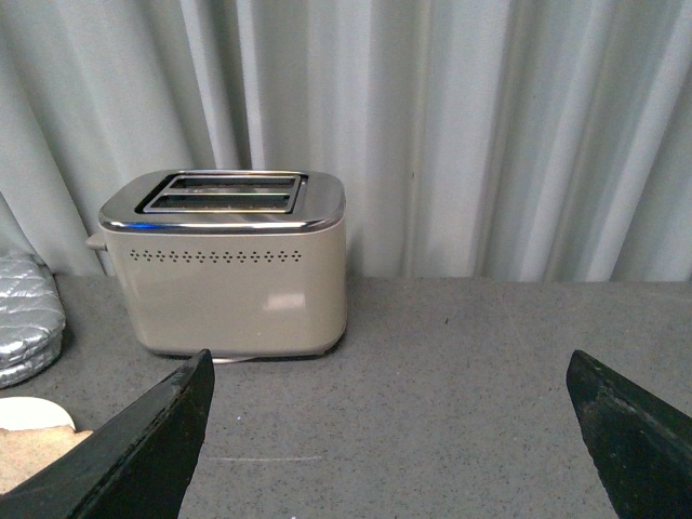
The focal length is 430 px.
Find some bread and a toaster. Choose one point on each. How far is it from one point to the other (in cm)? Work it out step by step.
Bread: pixel (27, 451), depth ~ 38.6 cm
Toaster: pixel (229, 258), depth ~ 42.1 cm
Gap in the image plane ~ 24.7 cm
Depth gap = 42.1 - 38.6 = 3.5 cm
Total distance = sqrt(gap in the image plane**2 + depth gap**2) = sqrt(24.7**2 + 3.5**2) = 24.9 cm
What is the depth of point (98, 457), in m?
0.065
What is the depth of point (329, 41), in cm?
54.4
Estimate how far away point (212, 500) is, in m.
0.359
